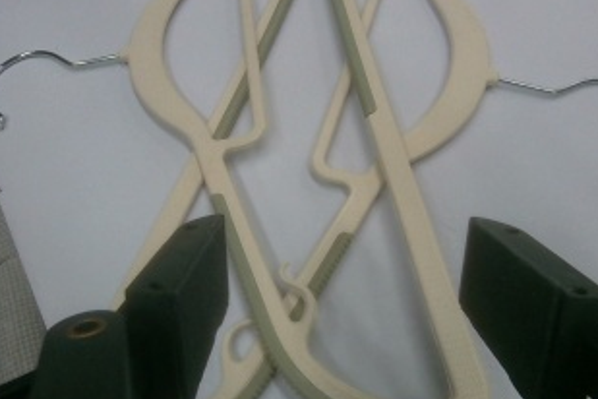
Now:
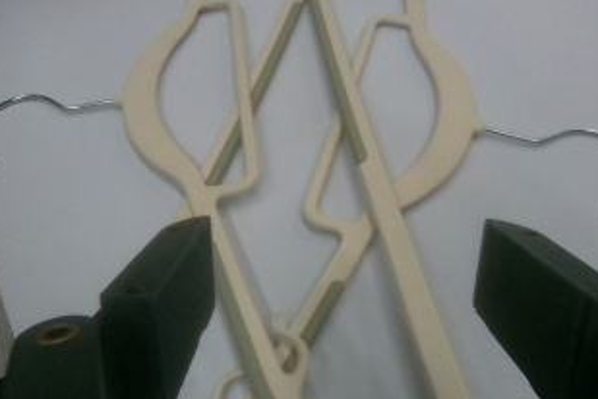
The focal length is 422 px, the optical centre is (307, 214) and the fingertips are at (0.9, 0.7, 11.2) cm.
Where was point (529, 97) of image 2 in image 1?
[547, 46]
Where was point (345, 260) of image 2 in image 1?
[353, 212]
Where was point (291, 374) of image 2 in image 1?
[298, 322]
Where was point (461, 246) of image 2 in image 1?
[471, 199]
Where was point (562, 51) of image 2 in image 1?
out of view
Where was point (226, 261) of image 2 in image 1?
[233, 213]
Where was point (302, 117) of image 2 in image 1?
[311, 69]
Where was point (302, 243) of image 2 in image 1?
[310, 194]
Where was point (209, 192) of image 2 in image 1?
[217, 146]
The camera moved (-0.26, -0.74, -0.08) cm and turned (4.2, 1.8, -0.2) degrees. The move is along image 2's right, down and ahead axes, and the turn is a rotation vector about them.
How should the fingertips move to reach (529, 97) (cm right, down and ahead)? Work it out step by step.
Match in image 1: (547, 46)
Lens distortion: small, but there's too little parallax to triangulate reliably
Depth by eye ≈ 22.7 cm
Right of the camera ≈ 12.1 cm
Down from the camera ≈ -6.3 cm
From the fingertips = (right, down, depth) - fingertips = (12.1, -6.3, 22.7) - (0.9, 0.7, 11.2) = (11.2, -7.0, 11.5) cm
If I closed now, would that point be between the fingertips? no
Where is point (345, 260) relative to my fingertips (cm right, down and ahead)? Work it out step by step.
Match in image 1: (353, 212)
Lens distortion: small
Without the rotation = (353, 212) rotated by (-4.2, -1.8, 0.2) degrees = (340, 243)
Parallax in y = 243 - 260 = -17 px
Pixels from centre = 243 - 214 = 29 px
Depth = (focal length · move down - pixels from centre · move ahead) / parallax = (422 · (-0.74) - 29 · (-0.08)) / (-17) = (-312.28 - (-2.32)) / (-17) = -309.96 / (-17) = 18.2 cm
Right of the camera = (x - centre x) · depth / focal length = (345 - 307) · 18.2 / 422 = 1.6 cm
Down from the camera = (y - centre y) · depth / focal length = (260 - 214) · 18.2 / 422 = 2.0 cm
From the fingertips = (right, down, depth) - fingertips = (1.6, 2.0, 18.2) - (0.9, 0.7, 11.2) = (0.7, 1.3, 7.0) cm
If I closed now, would that point be between the fingertips? no
